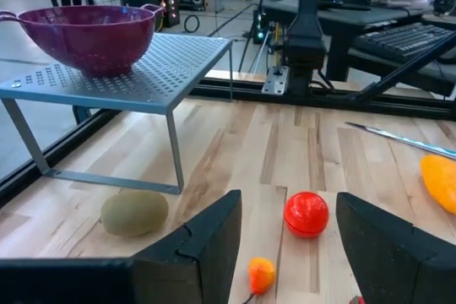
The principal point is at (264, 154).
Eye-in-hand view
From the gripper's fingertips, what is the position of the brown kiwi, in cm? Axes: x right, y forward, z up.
(-15.4, 19.0, -4.2)

